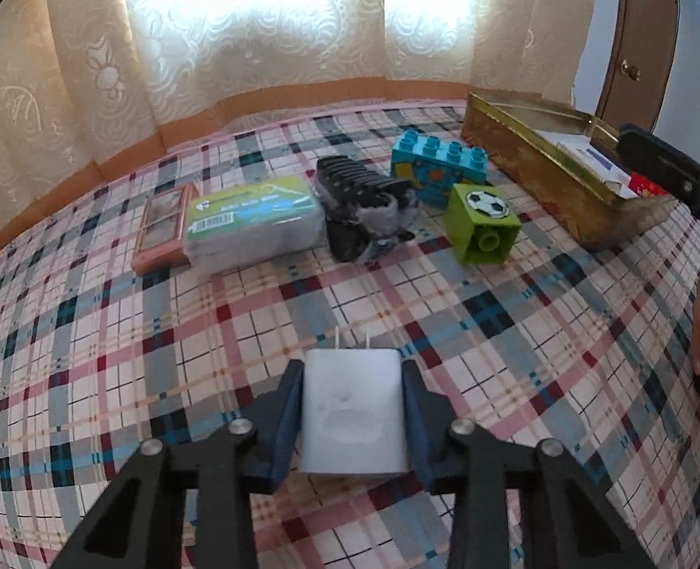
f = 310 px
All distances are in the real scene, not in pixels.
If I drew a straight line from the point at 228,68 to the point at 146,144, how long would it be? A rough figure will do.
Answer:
Estimated: 12 centimetres.
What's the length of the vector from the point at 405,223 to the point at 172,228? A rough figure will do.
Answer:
Looks like 14 centimetres.
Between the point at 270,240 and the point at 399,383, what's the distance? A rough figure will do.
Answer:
Approximately 10 centimetres.
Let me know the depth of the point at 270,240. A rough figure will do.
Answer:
I'd say 16 centimetres.
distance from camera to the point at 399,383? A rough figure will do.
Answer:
It's roughly 10 centimetres from the lens.
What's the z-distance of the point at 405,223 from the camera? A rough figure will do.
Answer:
It's 15 centimetres away.
